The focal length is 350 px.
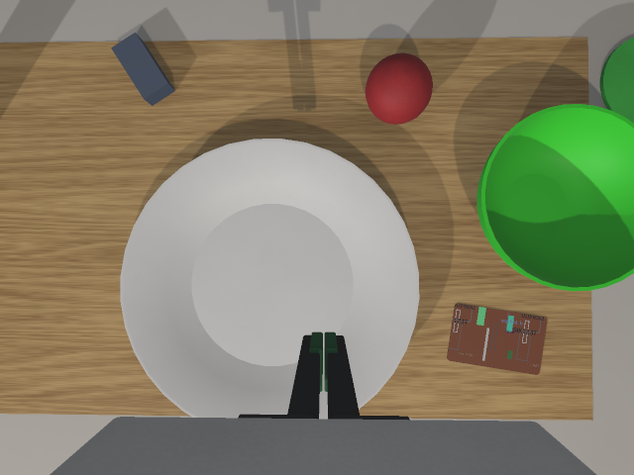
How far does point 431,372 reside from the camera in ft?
1.069

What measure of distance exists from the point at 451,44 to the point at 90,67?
34.6cm

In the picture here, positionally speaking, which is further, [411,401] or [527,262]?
[411,401]

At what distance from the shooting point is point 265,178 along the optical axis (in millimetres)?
321

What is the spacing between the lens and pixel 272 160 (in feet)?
1.032

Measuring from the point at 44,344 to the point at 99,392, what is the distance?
7.0 cm

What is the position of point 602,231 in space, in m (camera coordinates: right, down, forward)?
(0.250, -0.006, 0.305)

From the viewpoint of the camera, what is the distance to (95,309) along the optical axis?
1.093ft

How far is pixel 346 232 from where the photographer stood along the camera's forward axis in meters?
0.323

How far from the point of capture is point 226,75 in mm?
335

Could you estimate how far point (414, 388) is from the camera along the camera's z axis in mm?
326

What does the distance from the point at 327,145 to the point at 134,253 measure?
201 millimetres

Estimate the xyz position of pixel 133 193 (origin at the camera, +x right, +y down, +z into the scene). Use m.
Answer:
(-0.176, -0.042, 0.334)

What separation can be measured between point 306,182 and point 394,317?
14.4 centimetres

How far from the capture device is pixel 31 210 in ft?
1.103

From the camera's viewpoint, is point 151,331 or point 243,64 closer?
point 151,331
